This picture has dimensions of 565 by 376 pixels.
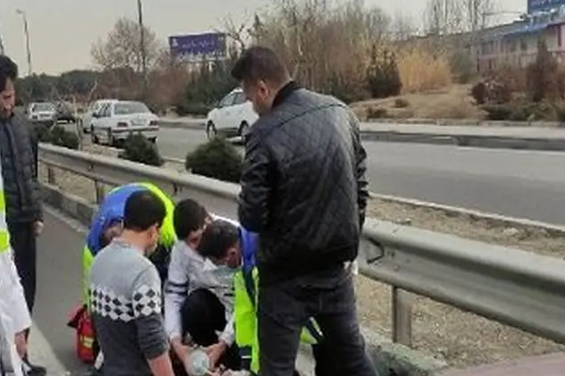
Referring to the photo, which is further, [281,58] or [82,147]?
[82,147]

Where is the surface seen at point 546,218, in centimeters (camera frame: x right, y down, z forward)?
(311, 36, 1102)

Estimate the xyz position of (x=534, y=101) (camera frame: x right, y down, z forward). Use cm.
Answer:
(845, -291, 3152)

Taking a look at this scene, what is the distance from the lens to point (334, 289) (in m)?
3.72

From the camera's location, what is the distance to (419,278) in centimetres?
444

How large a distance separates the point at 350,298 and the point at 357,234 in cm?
30

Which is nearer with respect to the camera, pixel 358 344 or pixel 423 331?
pixel 358 344

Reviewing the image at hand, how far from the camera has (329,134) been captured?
3.56 m

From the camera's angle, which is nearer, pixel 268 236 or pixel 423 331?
pixel 268 236

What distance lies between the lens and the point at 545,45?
34.7 m

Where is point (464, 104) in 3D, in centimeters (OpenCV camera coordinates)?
(680, -311, 3496)

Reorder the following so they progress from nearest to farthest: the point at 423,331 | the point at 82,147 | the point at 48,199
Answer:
the point at 423,331, the point at 48,199, the point at 82,147

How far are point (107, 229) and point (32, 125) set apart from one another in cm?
174

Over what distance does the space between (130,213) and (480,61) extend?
4829cm

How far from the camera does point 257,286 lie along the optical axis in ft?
12.3

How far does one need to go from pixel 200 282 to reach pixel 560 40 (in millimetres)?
71629

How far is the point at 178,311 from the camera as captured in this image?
491 cm

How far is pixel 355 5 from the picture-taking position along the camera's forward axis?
53564mm

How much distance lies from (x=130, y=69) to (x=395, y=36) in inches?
937

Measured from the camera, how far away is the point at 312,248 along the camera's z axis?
355 cm

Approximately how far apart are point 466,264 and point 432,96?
37.9 meters

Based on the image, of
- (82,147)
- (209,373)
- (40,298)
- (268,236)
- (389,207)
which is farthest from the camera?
(82,147)

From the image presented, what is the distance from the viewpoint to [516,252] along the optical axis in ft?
12.9
